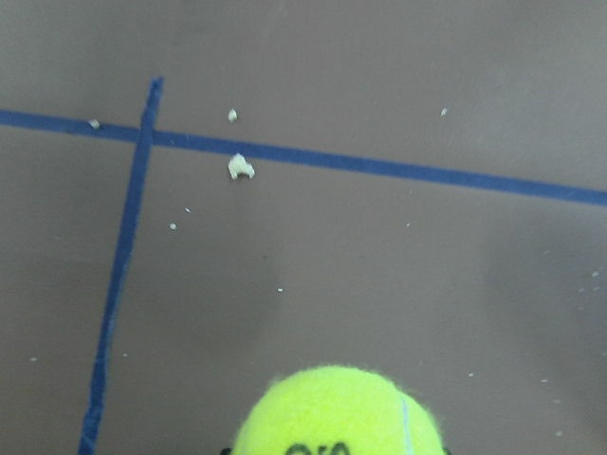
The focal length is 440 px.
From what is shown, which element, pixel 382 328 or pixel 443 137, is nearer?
pixel 382 328

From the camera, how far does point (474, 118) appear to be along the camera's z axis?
0.953 ft

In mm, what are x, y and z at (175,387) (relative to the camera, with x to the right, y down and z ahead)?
(-74, 92, 256)

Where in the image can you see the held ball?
(340, 413)

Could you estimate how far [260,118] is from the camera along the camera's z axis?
0.28 meters

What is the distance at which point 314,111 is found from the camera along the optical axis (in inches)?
11.28

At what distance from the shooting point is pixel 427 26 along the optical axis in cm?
29.9

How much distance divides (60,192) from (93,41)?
103mm

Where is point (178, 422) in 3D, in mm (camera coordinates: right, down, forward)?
(-72, 111, 253)

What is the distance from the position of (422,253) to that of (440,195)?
0.130ft

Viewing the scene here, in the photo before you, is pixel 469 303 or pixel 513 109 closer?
pixel 469 303

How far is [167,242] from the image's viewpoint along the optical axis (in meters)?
0.27

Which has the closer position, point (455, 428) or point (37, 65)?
point (455, 428)

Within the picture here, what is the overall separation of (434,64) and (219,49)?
0.471 feet

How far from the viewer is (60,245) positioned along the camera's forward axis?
0.27 m

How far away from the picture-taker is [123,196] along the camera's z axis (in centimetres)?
27.2

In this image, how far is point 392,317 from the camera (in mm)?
268

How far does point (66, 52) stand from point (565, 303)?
35.6cm
